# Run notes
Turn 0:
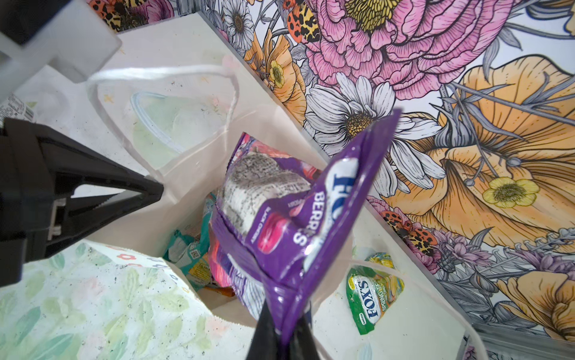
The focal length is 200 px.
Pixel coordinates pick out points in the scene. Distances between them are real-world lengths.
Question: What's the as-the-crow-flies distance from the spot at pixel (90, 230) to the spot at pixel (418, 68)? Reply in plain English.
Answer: About 45.5 centimeters, straight-line.

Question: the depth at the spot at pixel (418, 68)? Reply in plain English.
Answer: The spot at pixel (418, 68) sits about 32.6 centimeters away.

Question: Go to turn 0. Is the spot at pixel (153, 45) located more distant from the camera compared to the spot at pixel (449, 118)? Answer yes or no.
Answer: yes

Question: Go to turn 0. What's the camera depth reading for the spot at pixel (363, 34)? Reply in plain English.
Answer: 35.6 centimeters from the camera.

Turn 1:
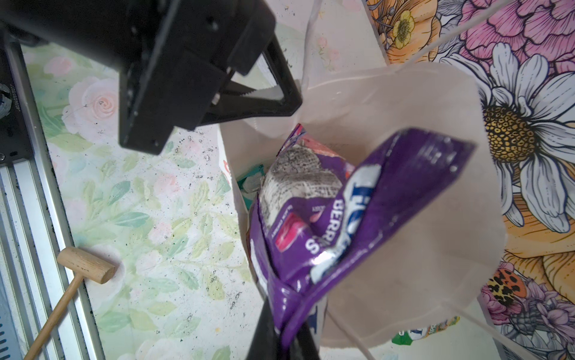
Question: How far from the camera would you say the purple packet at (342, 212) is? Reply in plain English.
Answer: 6.4 centimeters or so.

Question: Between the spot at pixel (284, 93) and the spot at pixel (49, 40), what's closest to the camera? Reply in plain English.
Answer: Pretty sure it's the spot at pixel (49, 40).

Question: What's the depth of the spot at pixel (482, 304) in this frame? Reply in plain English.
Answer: The spot at pixel (482, 304) sits about 46.6 centimeters away.

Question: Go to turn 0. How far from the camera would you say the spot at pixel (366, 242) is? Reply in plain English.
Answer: Looks like 50.9 centimeters.

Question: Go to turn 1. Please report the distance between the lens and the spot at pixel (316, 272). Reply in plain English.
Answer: I'd say 6.3 centimeters.

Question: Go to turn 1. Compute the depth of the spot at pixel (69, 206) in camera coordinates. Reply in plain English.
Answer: Estimated at 33.7 centimeters.

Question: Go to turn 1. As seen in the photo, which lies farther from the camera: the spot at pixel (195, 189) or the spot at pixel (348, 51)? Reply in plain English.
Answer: The spot at pixel (348, 51), by depth.

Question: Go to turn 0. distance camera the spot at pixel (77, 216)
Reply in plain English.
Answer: Close to 14.2 centimeters.

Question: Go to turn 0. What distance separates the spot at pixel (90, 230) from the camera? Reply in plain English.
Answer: Maybe 14.4 centimeters.

